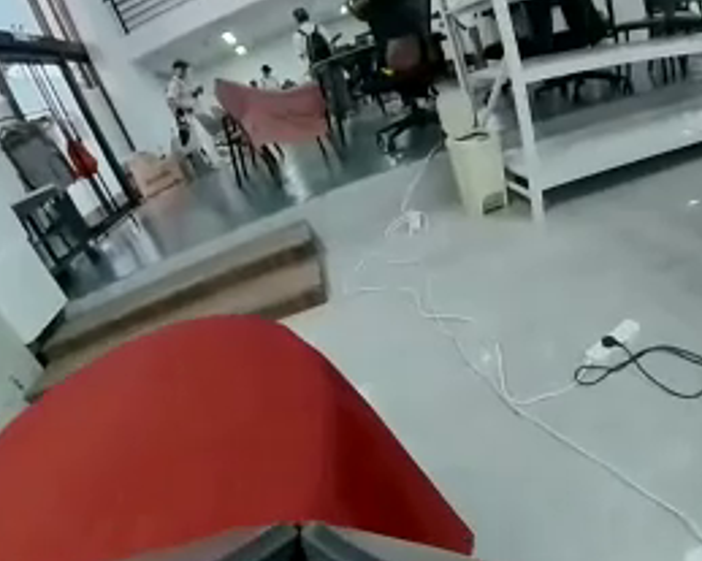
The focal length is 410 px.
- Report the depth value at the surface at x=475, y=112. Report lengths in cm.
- ~209.0cm
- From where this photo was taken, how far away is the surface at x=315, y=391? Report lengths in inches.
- ~12.2in
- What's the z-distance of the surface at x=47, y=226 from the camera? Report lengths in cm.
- ~291.3cm
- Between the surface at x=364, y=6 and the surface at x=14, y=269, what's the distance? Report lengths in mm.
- ~2959mm
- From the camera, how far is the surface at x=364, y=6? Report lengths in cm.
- ~279.7cm
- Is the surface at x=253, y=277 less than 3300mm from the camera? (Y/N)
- Y
